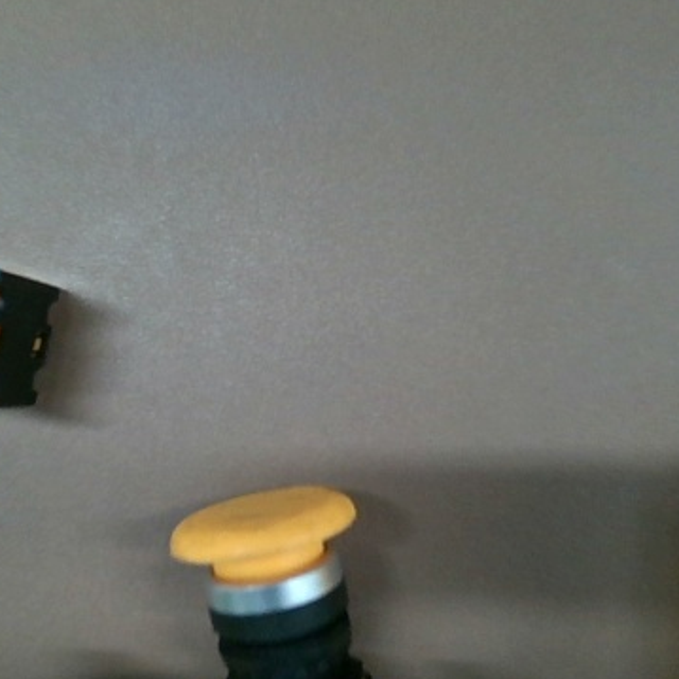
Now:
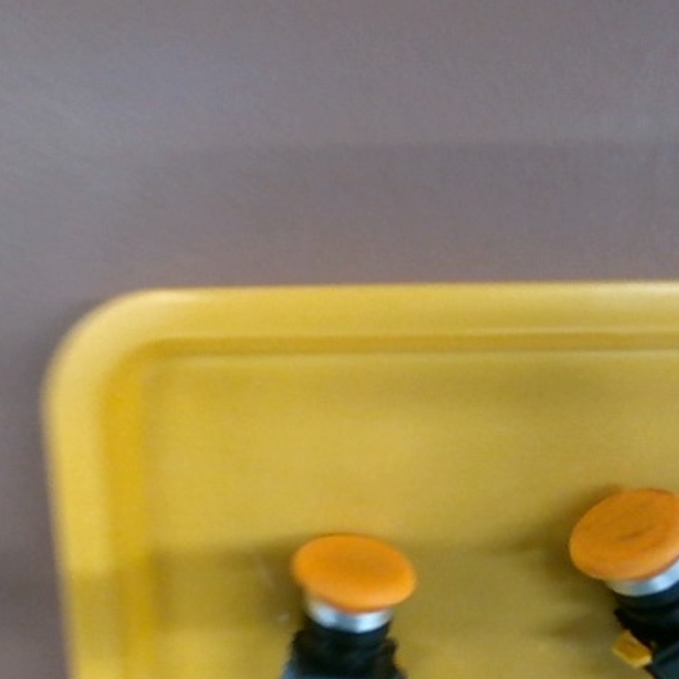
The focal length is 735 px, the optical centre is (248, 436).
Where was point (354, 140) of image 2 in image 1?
out of view
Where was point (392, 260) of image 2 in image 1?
out of view
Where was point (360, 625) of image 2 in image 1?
moved
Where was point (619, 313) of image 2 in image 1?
out of view
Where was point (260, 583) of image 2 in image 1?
out of view
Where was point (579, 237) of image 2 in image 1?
out of view
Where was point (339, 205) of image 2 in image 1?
out of view
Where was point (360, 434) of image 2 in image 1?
out of view
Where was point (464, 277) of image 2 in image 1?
out of view
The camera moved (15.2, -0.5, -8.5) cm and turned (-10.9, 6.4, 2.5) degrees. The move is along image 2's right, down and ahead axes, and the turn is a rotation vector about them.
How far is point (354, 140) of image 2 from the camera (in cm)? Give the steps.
Same point in image 1: out of view, so can't triangulate
Estimated depth ≈ 22.9 cm
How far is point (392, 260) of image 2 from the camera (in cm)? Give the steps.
Same point in image 1: out of view, so can't triangulate
Estimated depth ≈ 23.9 cm
